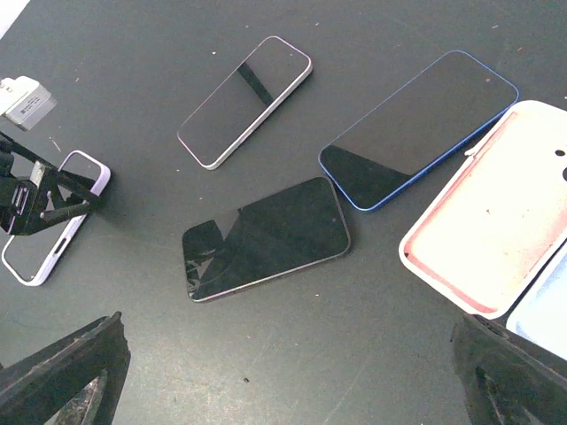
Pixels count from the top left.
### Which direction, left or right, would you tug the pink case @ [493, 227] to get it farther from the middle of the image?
Right

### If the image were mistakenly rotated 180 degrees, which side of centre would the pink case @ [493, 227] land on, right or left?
Left

